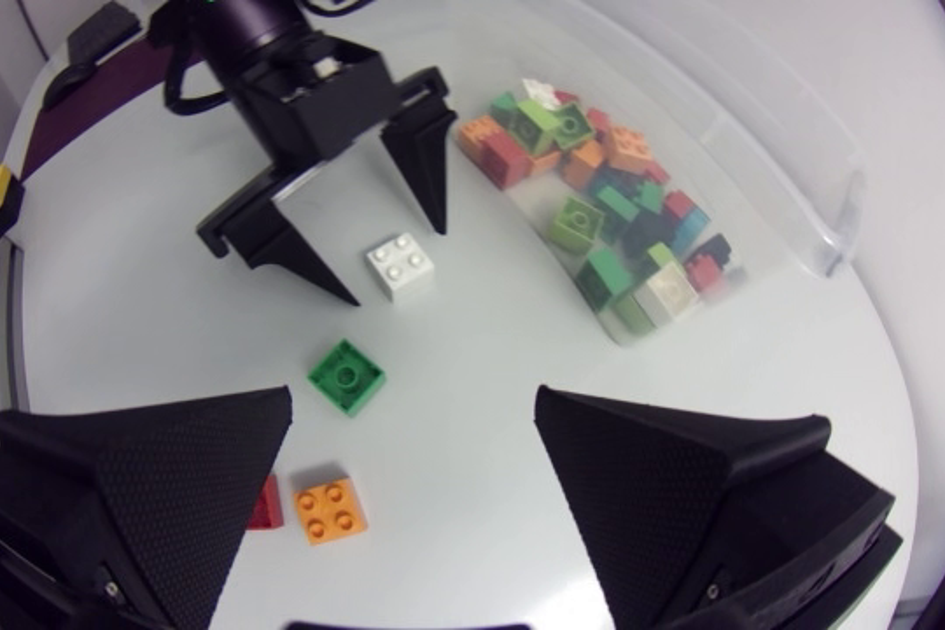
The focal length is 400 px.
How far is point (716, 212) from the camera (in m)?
0.124
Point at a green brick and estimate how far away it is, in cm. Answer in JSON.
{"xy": [347, 377], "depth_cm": 22.6}
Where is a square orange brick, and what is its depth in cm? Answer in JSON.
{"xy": [627, 147], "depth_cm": 15.7}
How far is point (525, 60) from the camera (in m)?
0.187
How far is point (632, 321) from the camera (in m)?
0.222
